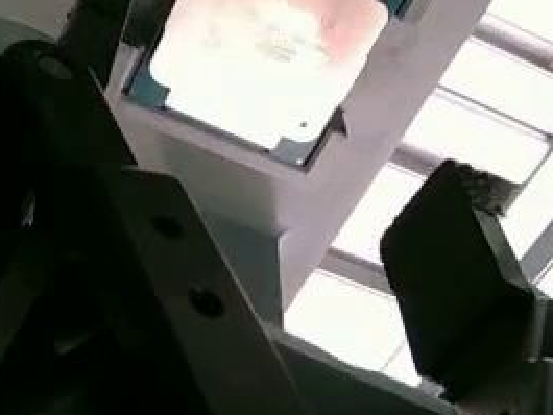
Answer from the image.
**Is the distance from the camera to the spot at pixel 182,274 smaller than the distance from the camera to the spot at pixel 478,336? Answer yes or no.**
Yes

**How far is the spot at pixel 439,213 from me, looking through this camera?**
14.6 cm

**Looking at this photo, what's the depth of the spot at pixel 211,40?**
17.8 cm

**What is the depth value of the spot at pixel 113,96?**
18.7 cm

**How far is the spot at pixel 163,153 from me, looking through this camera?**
21.1 cm

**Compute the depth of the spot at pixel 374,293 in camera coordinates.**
25.0 cm

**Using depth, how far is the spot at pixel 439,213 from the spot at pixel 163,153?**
8.7 cm

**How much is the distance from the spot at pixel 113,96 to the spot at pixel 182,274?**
11.4 cm

